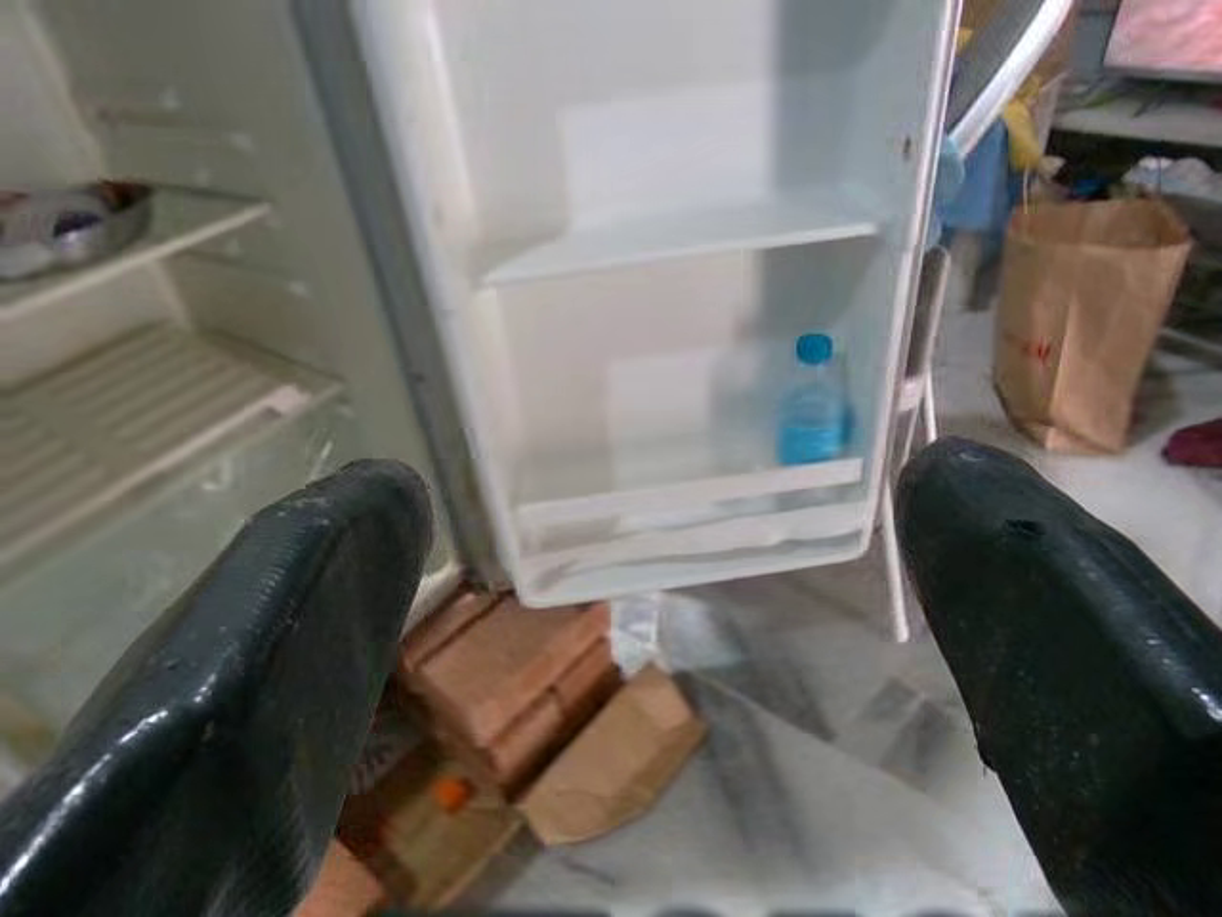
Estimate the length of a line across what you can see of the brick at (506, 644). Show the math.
Actual size ≈ 10.7 cm
Edges: (481, 617), (547, 687)
Apparent size = √((547 − 481)² + (687 − 617)²) = 96 px
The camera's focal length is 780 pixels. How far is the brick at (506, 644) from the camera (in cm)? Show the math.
Distance from the camera = focal length × actual size / apparent size = 780 × 10.7 / 96 = 86.9 cm
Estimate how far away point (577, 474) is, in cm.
78.1
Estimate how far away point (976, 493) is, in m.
0.084
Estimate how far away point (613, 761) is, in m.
0.894
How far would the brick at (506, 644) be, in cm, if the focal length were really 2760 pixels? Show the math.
Distance from the camera = focal length × actual size / apparent size = 2760 × 10.7 / 96 = 307.6 cm
